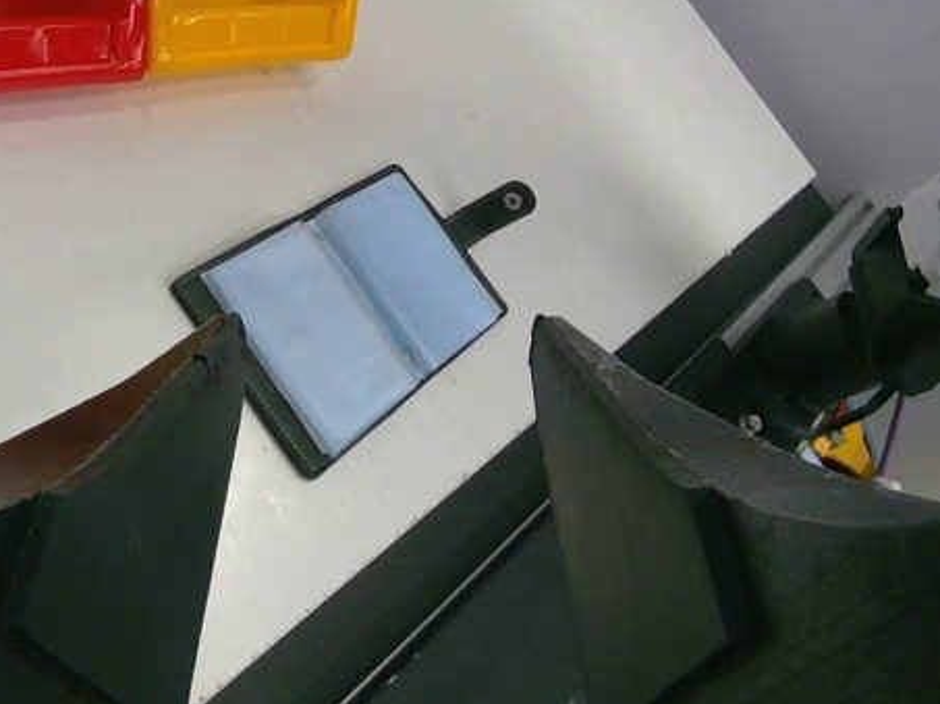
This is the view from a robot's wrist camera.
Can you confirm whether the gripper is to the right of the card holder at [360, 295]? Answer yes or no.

Yes.

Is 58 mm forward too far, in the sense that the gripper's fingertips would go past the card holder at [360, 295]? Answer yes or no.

No.

